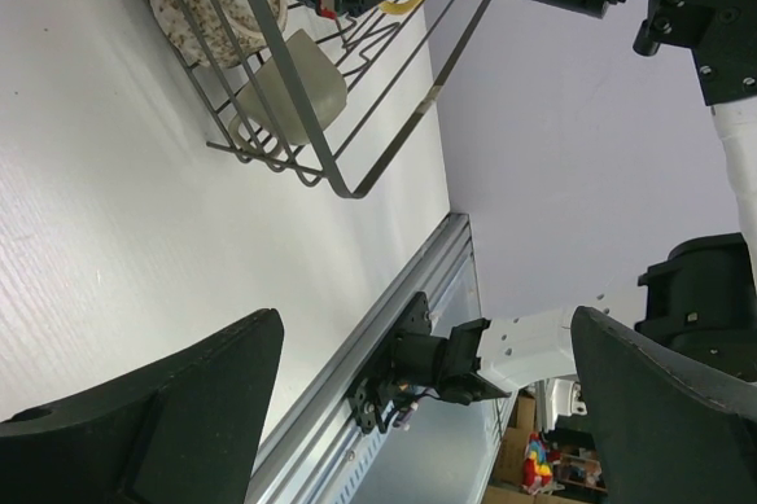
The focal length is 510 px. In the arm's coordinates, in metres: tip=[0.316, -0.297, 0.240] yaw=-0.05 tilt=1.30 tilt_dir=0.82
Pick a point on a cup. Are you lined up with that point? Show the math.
Cup: pixel (324, 83)
Spot straight below the gripper: (4, 290)
Error right in the picture ≈ 0.142 m
Error up in the picture ≈ 0.125 m
Picture right, in the arm's axes = (cos(yaw), sin(yaw)) = (cos(-0.05), sin(-0.05)) = (0.999, -0.050)
Picture up, in the arm's axes = (-sin(yaw), cos(yaw)) = (0.050, 0.999)
Move = error right × picture right + error up × picture up = 0.142 × (0.999, -0.050) + 0.125 × (0.050, 0.999) = (0.148, 0.118) m
Target = tip + move = (0.316, -0.297) + (0.148, 0.118) = (0.464, -0.179) m
Length of the move = √(0.148² + 0.118²) = 0.189 m
Lined up (within 0.02 m)? 0.189 ≥ 0.02, so no
